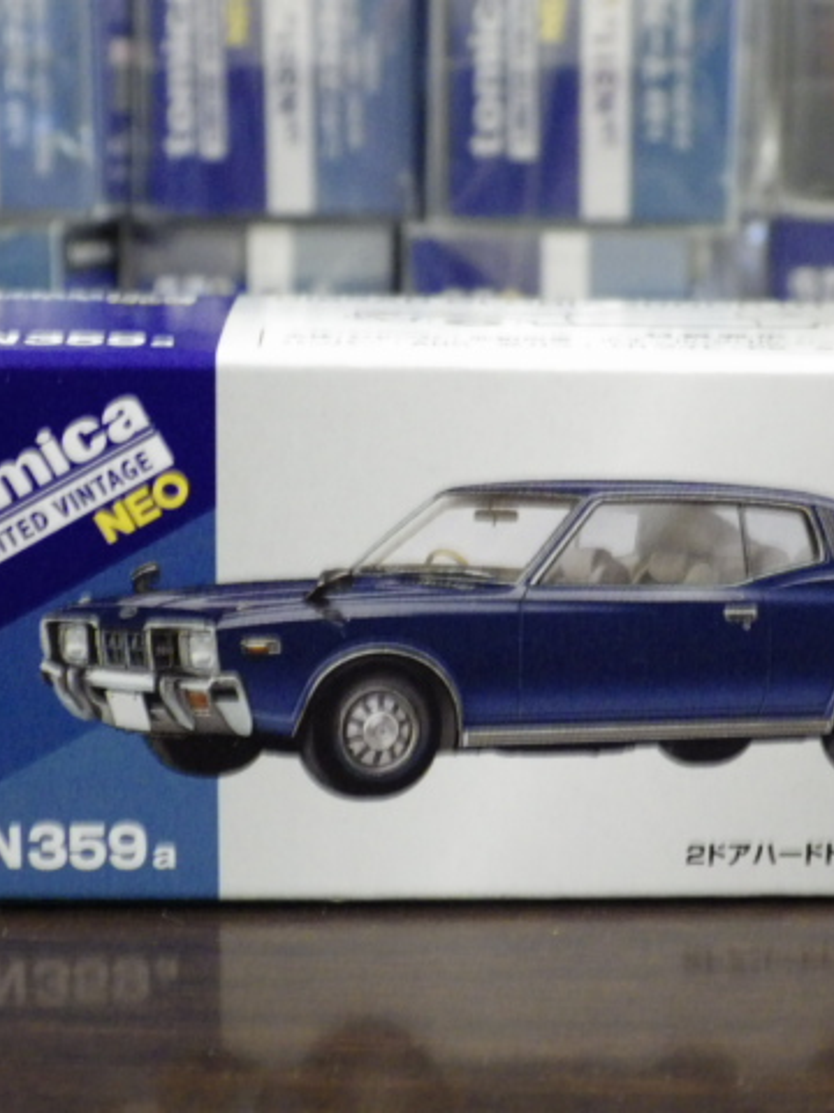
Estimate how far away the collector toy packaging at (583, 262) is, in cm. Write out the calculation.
Edges: (403, 260), (763, 262)
Real size ≈ 6.0 cm
Apparent size = √((763 - 403)² + (262 - 260)²) = 360 px
Focal length ≈ 2530 px
Distance = focal length × real size / apparent size = 2530 × 6.0 / 360 = 42.2 cm
